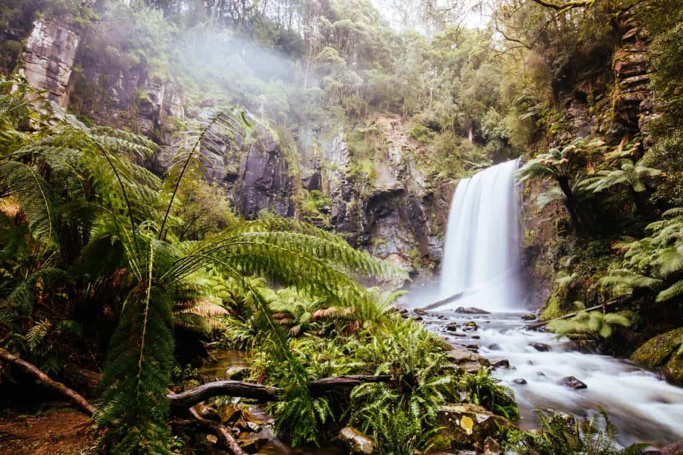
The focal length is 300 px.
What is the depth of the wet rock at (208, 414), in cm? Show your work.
Edges: (195, 408), (220, 416)
True size ≈ 18.1 cm
Size in the image = √((220 - 195)² + (416 - 408)²) = 26 px
Depth = focal length · true size / size in the image = 300 · 18.1 / 26 = 208.8 cm
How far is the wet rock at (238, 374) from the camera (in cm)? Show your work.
Edges: (225, 373), (248, 373)
True size ≈ 24.7 cm
Size in the image = 248 - 225 = 23 px
Depth = focal length · true size / size in the image = 300 · 24.7 / 23 = 322.2 cm
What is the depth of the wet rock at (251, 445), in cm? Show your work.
Edges: (238, 443), (267, 443)
True size ≈ 19.3 cm
Size in the image = 267 - 238 = 29 px
Depth = focal length · true size / size in the image = 300 · 19.3 / 29 = 199.7 cm
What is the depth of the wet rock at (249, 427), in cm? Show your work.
Edges: (237, 426), (262, 426)
True size ≈ 18.4 cm
Size in the image = 262 - 237 = 25 px
Depth = focal length · true size / size in the image = 300 · 18.4 / 25 = 220.8 cm
